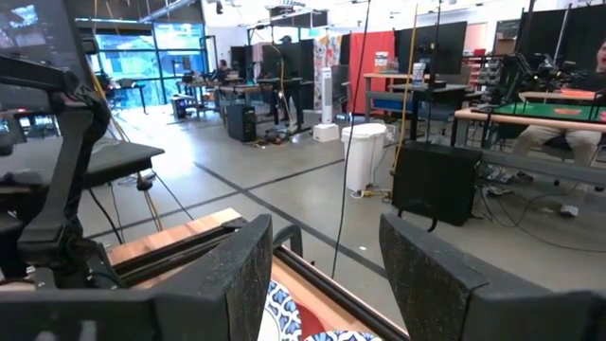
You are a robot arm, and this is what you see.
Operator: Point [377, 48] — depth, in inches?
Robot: Around 195.4 inches
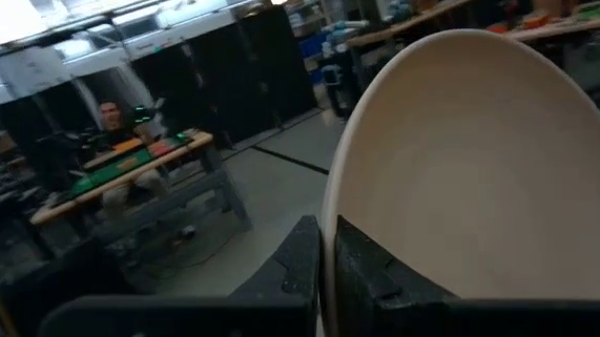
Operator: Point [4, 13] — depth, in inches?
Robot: Around 139.7 inches
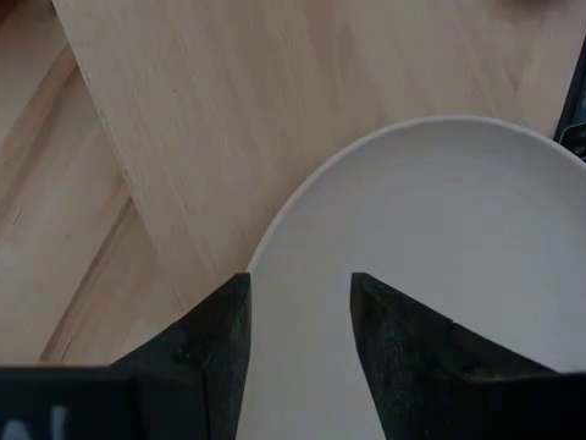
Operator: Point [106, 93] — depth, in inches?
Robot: Around 6.0 inches
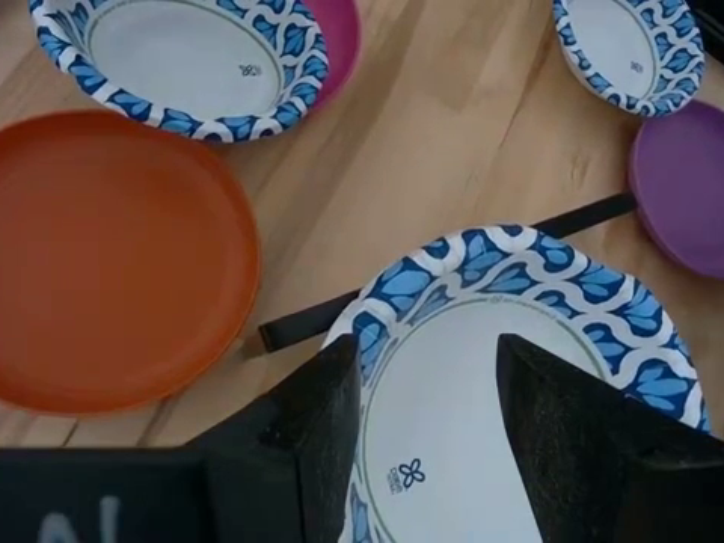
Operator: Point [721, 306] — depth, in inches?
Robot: Around 19.0 inches
